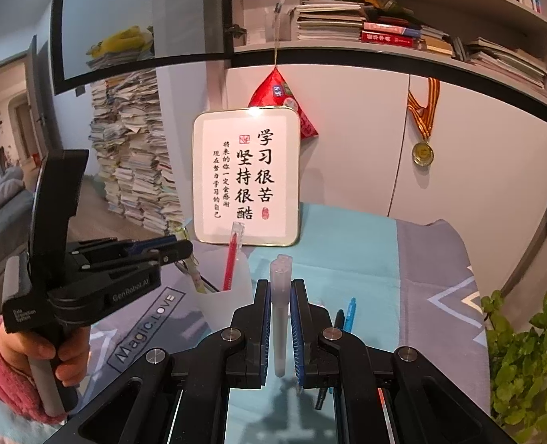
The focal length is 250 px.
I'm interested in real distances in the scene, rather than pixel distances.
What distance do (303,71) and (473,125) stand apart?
0.461 metres

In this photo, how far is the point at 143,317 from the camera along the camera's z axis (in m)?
0.308

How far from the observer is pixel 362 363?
6.3 centimetres

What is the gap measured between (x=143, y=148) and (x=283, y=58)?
804 millimetres

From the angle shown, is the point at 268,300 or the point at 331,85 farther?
the point at 331,85

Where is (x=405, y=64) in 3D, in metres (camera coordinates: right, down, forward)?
(0.321, -0.387, 0.450)

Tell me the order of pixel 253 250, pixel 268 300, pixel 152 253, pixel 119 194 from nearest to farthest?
pixel 268 300, pixel 152 253, pixel 253 250, pixel 119 194

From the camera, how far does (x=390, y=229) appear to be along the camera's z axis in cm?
45.7

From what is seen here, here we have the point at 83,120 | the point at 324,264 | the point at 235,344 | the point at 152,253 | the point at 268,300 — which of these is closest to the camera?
the point at 235,344

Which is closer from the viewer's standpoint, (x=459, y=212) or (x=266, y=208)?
(x=266, y=208)

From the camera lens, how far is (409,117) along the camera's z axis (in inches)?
19.87

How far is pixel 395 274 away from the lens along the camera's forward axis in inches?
14.19

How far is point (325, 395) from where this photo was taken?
0.218 m

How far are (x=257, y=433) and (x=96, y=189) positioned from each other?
2.344 meters

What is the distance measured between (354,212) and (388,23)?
20.75 inches

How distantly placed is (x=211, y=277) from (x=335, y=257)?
0.214 m

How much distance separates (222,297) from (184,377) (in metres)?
0.185

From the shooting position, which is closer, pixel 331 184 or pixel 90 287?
pixel 90 287

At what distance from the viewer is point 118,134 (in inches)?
42.03

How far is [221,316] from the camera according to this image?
0.264 m

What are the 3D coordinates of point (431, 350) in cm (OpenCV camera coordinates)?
(20.8, 17.0, 24.3)

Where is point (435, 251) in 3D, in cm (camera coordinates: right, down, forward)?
(30.9, 5.6, 39.4)

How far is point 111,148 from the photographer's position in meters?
1.181
